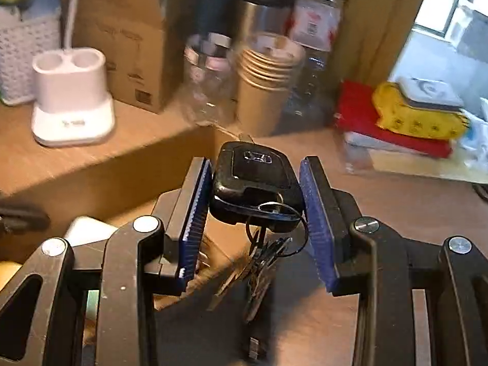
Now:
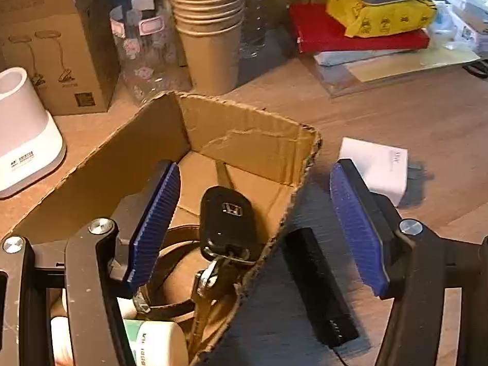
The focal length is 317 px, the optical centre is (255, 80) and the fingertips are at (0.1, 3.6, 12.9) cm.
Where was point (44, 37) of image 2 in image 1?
[128, 36]
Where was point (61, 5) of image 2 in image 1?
[151, 18]
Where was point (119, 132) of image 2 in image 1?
[162, 140]
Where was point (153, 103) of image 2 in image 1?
[196, 129]
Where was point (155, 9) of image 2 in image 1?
[228, 48]
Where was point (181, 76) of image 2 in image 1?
[229, 109]
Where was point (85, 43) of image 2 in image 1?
[160, 55]
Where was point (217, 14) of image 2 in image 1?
[273, 74]
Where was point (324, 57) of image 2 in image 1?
[353, 137]
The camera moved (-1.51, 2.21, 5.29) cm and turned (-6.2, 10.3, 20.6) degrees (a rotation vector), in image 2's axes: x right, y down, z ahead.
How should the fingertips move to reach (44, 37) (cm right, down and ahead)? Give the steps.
Match in image 1: (128, 36)
Lens distortion: too large to triangulate
Depth by eye ≈ 25.9 cm
Right of the camera ≈ -20.6 cm
Down from the camera ≈ -4.3 cm
From the fingertips = (right, down, depth) - fingertips = (-20.6, -4.3, 25.9) - (0.1, 3.6, 12.9) = (-20.7, -7.9, 13.0) cm
Between the fingers? no
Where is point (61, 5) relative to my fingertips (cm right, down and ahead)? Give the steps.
Match in image 1: (151, 18)
Lens distortion: too large to triangulate
Depth by eye ≈ 24.0 cm
Right of the camera ≈ -17.4 cm
Down from the camera ≈ -6.8 cm
From the fingertips = (right, down, depth) - fingertips = (-17.4, -6.8, 24.0) - (0.1, 3.6, 12.9) = (-17.5, -10.4, 11.1) cm
Between the fingers? no
